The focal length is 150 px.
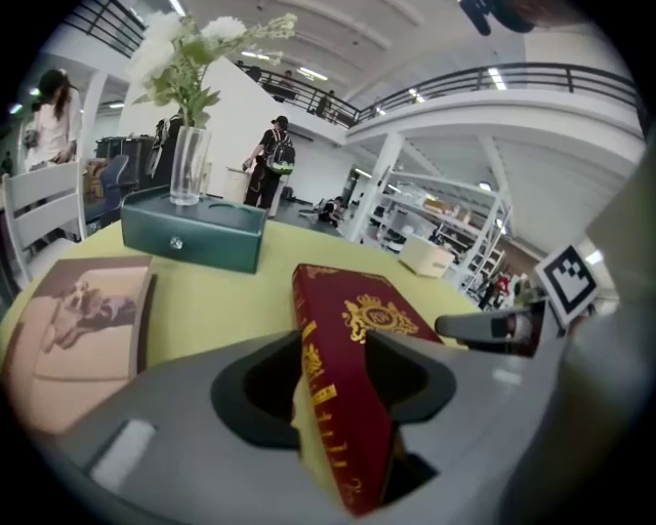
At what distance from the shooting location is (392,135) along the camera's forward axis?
2.317 meters

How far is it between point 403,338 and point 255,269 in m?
0.227

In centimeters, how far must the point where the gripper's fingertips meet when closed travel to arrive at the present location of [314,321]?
3.8

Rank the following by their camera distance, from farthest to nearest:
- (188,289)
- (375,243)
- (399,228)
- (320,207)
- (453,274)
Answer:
(320,207) > (375,243) > (399,228) > (453,274) > (188,289)

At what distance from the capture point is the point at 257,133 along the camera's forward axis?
228.9 cm

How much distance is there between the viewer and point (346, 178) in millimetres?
5546

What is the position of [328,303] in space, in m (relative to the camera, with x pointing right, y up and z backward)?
(-0.002, -0.053, -0.168)

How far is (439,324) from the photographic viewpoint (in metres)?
0.146

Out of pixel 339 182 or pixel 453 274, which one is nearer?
pixel 453 274

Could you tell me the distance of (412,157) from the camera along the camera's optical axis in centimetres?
307.0

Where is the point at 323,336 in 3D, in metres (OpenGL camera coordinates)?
(-0.006, -0.071, -0.126)

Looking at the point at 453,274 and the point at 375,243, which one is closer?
the point at 453,274

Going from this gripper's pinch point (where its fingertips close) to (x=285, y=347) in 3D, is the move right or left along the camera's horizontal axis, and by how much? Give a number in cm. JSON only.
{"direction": "left", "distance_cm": 3.2}

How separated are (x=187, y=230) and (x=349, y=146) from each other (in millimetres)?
5289

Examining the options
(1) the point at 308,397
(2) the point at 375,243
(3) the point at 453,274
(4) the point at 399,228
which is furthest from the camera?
(2) the point at 375,243

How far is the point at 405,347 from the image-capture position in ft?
0.202

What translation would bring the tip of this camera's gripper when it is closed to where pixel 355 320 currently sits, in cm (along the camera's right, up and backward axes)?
(1.8, -1.5, -4.6)

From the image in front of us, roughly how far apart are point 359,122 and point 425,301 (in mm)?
5636

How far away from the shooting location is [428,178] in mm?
1714

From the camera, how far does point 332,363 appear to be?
0.106 metres

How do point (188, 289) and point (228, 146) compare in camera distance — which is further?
point (228, 146)

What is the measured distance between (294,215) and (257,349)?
12.524 ft

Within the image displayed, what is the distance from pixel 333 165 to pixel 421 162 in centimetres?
306.3

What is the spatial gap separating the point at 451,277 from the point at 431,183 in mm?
1343

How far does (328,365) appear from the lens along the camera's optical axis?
0.339ft

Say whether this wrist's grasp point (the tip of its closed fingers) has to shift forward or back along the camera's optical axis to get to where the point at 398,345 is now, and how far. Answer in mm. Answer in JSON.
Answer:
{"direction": "back", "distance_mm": 44}

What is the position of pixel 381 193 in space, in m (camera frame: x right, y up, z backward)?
(0.948, 1.158, -2.657)
